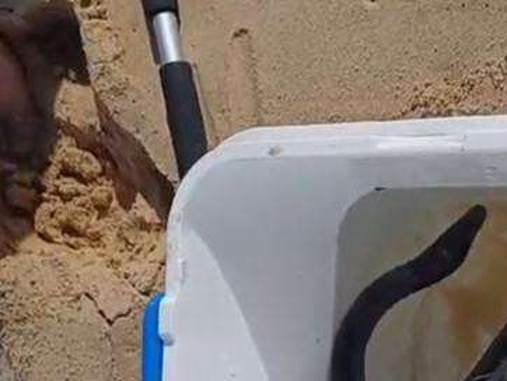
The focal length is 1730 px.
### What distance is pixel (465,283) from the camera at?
Its depth is about 1.37 meters.

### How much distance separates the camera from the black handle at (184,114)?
About 1.43 meters.

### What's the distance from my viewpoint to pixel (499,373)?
It's 1.31 meters away.

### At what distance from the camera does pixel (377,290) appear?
1.34 meters from the camera.

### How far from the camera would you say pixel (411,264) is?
About 1.34 meters from the camera.

